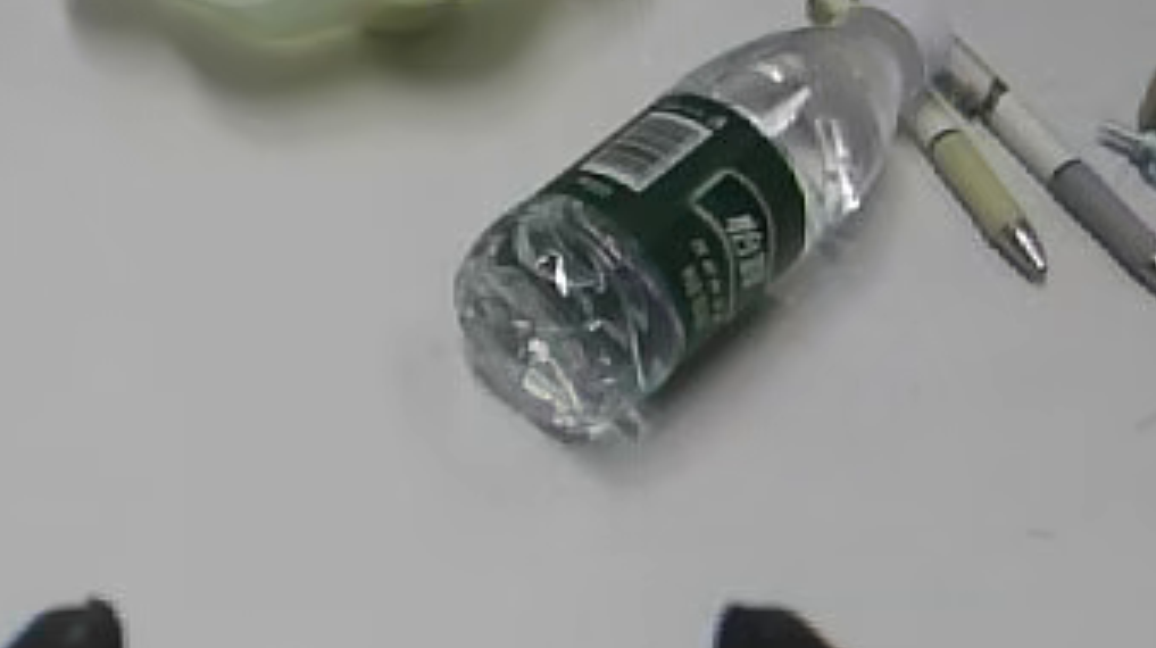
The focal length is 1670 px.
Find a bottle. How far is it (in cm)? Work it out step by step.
Location: (612, 277)
Edge pixels: (638, 119), (787, 273)
Span in pixels = √((787 - 638)² + (273 - 119)²) = 214 px
Real span ≈ 5.6 cm
Distance from the camera = focal length × real span / span in pixels = 1670 × 5.6 / 214 = 43.7 cm
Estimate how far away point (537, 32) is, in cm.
55.4
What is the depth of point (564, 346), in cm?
41.8
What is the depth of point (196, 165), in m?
0.516
